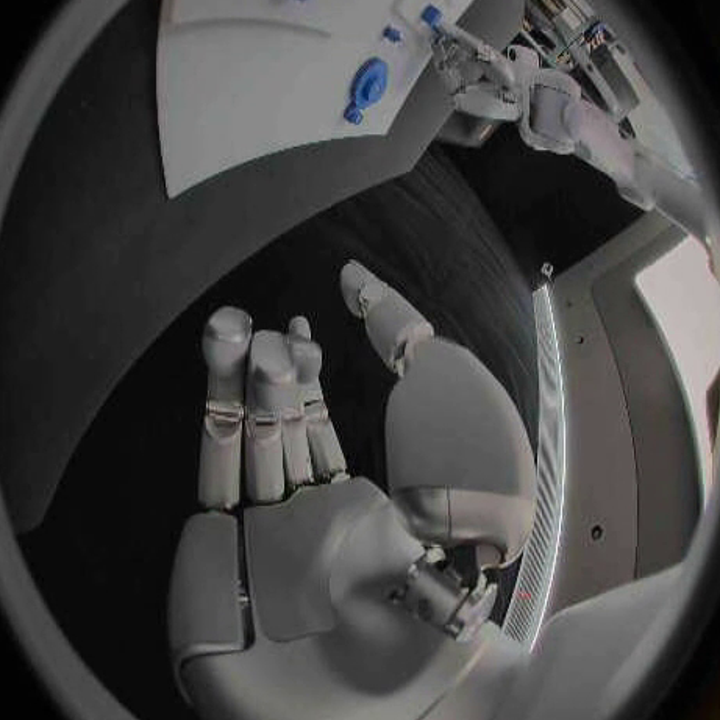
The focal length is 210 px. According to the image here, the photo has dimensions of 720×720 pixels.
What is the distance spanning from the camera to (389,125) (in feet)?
1.062

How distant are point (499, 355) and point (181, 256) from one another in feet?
5.267

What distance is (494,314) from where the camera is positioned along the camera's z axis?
1.404m

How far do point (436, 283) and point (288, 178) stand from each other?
1.018 m

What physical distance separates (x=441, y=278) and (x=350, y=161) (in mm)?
942

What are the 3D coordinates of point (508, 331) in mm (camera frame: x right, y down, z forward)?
(1220, -181, 1476)

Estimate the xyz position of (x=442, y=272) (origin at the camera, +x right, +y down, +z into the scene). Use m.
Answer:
(0.502, -0.421, 1.172)

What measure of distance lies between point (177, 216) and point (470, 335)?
1.308 m

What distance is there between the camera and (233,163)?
149 mm

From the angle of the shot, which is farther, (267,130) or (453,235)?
(453,235)

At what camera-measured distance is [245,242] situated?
27.3 cm

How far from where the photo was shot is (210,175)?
0.137m

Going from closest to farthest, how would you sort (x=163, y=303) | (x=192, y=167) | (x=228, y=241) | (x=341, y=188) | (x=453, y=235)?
(x=192, y=167) → (x=163, y=303) → (x=228, y=241) → (x=341, y=188) → (x=453, y=235)

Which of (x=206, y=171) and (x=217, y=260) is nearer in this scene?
(x=206, y=171)

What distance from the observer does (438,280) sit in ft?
3.683

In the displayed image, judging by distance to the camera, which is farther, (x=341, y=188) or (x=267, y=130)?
(x=341, y=188)

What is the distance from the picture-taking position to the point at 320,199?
37.2 cm

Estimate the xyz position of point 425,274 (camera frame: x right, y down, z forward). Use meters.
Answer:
(0.359, -0.373, 1.076)

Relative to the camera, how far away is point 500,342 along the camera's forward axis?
1.338 metres

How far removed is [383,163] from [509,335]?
1.568 m

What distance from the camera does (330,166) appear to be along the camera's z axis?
304 mm

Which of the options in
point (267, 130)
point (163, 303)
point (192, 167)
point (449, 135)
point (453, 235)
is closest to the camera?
point (192, 167)

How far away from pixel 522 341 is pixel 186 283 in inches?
88.19
